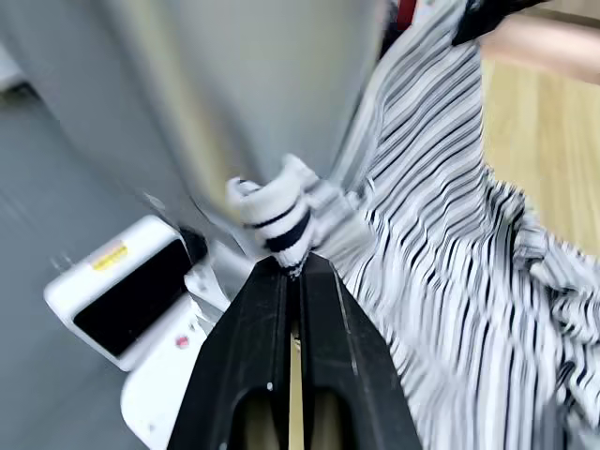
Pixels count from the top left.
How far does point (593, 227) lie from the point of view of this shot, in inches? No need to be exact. Estimated at 11 in.
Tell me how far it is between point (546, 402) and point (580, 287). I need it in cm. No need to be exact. It comes to 10 cm.
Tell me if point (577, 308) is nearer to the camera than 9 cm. Nope
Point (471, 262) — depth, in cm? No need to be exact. Roughly 23 cm.
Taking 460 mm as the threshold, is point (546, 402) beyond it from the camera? Nope
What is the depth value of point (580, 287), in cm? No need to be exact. 23 cm, roughly.
